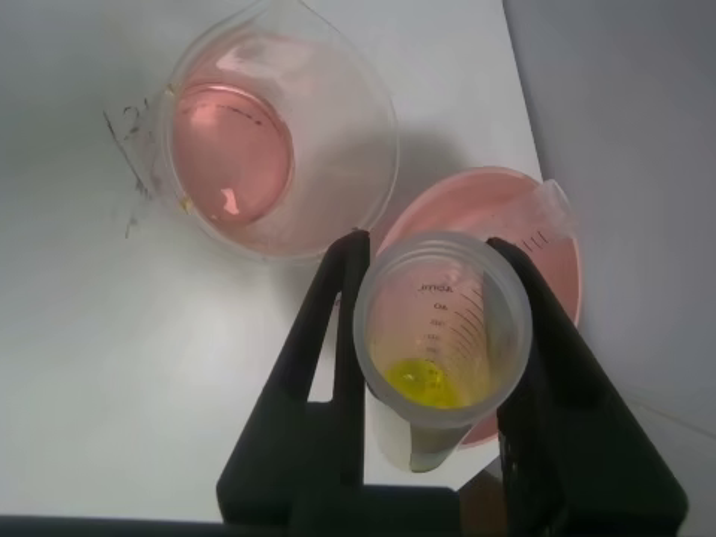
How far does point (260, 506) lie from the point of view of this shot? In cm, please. 6 cm
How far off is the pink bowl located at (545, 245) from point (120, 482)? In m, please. 0.27 m
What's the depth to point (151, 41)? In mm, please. 228 mm
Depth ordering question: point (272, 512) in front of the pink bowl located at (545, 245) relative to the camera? Yes
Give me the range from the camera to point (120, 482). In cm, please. 25 cm
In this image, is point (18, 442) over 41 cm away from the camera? No
